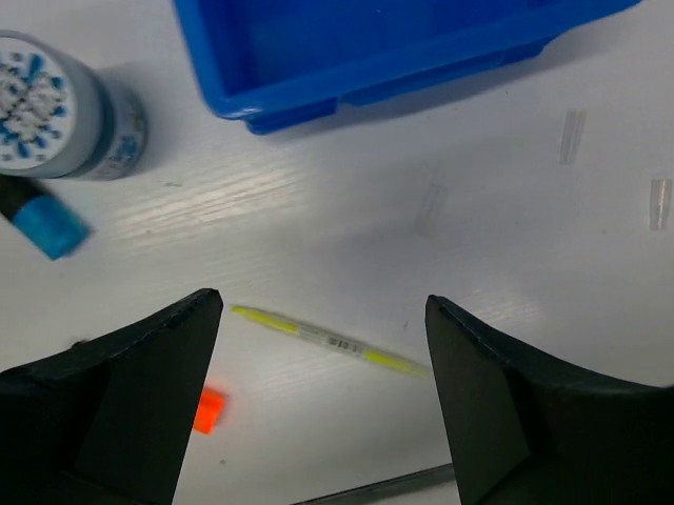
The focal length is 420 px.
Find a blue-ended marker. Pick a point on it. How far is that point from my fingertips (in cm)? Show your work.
Where the fingertips would meet: at (320, 302), depth ≈ 14.9 cm
Blue-ended marker: at (32, 209), depth ≈ 24.7 cm
Ahead = object depth − fingertip depth = 24.7 − 14.9 = 9.8 cm
Right of the fingertips ≈ -17.8 cm
Down from the fingertips ≈ -4.5 cm
Total distance = √(ahead² + right² + down²) = √(9.8² + (-17.8)² + (-4.5)²) = 20.8 cm
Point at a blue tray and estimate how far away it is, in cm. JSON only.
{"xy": [277, 62], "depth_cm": 24.9}
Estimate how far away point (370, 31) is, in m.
0.247
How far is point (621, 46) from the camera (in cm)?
25.6
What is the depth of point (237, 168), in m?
0.261
